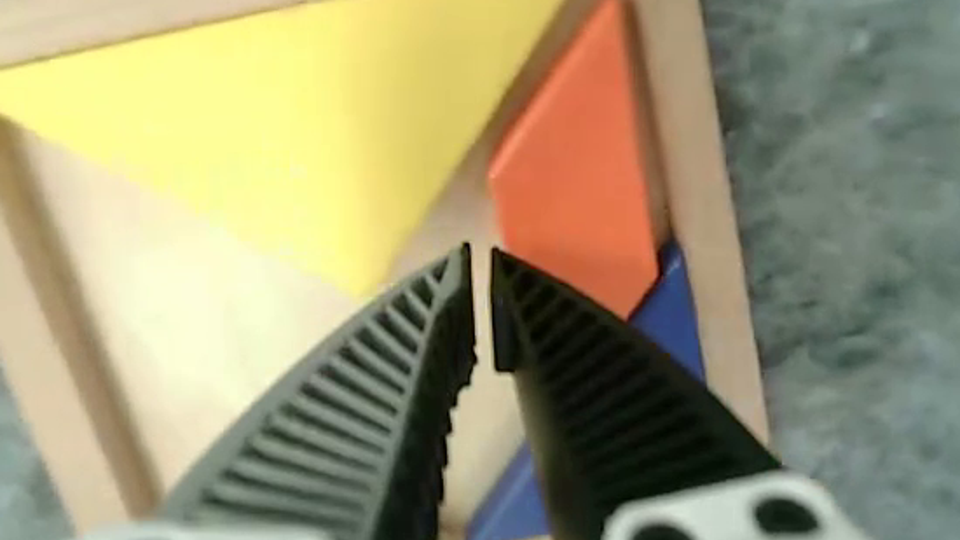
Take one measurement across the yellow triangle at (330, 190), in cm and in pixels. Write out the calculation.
Physical span ≈ 4.6 cm
Edges: (291, 7), (353, 295)
Span in the image = √((353 − 291)² + (295 − 7)²) = 295 px
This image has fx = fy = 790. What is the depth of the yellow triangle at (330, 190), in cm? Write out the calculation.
Distance from the camera = focal length × physical span / span in the image = 790 × 4.6 / 295 = 12.3 cm
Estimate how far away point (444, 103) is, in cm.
12.4
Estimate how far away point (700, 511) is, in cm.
7.4
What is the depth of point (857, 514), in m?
0.158
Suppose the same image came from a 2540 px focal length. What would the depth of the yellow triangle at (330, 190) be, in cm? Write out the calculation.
Distance from the camera = focal length × physical span / span in the image = 2540 × 4.6 / 295 = 39.6 cm
